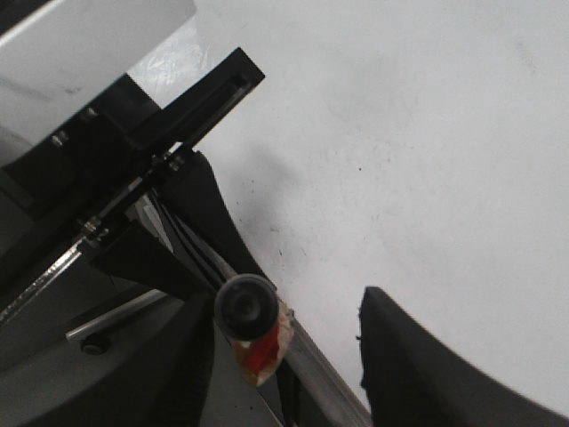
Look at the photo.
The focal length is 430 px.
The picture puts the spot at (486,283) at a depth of 20.5 cm.
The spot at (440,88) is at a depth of 23.7 cm.
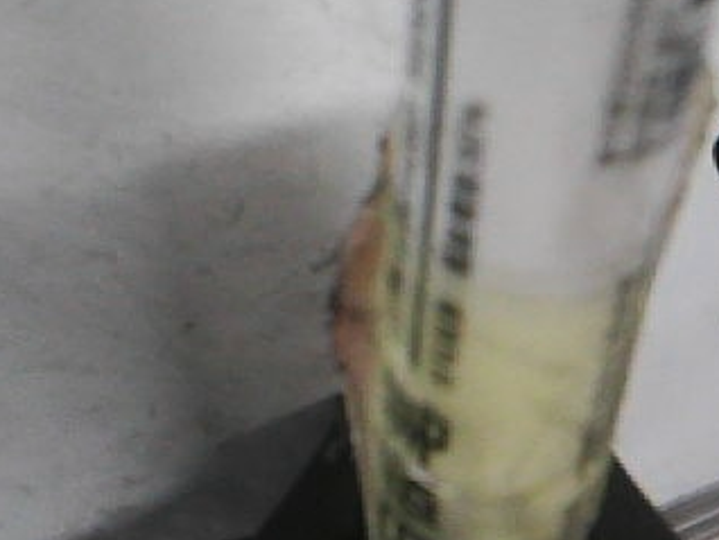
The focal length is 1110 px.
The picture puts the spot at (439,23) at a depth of 10.1 cm.
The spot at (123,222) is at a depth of 10.8 cm.
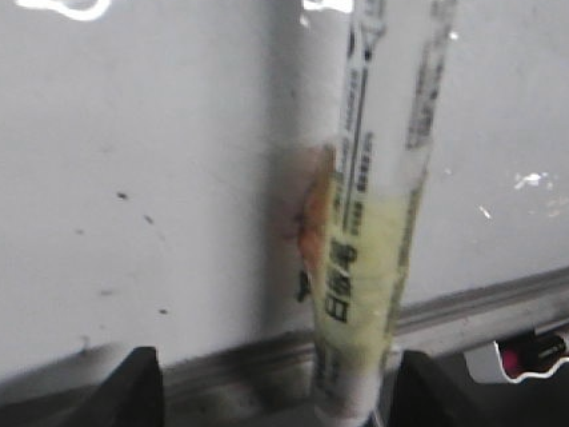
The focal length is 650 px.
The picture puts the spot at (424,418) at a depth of 9.6 cm.
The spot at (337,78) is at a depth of 14.5 cm.
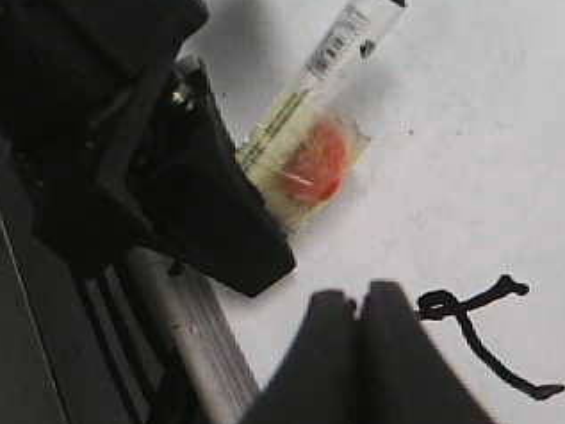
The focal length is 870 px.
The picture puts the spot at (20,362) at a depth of 130.2 cm.
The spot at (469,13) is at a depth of 31.3 cm.
